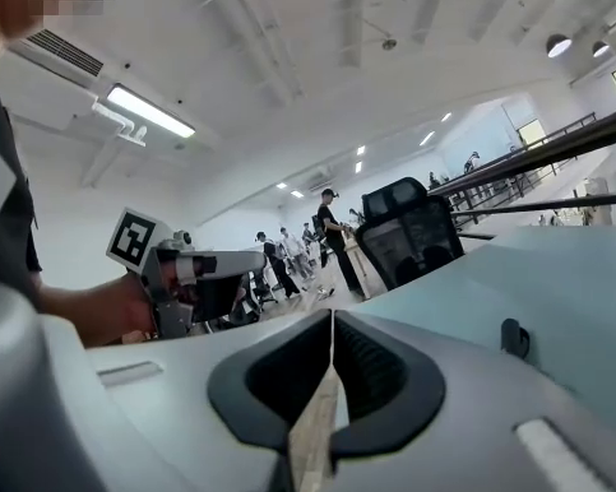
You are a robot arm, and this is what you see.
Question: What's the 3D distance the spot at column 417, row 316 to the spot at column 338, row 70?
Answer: About 3.72 m apart.

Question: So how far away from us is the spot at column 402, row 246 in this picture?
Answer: That's 0.88 m.

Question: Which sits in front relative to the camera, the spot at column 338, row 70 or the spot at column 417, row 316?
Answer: The spot at column 417, row 316, by the look of it.

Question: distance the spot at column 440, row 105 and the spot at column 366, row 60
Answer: ~1.52 m

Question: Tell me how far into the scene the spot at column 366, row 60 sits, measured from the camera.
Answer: About 2.23 m from the camera.

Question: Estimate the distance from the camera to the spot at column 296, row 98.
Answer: 2.73 m from the camera.

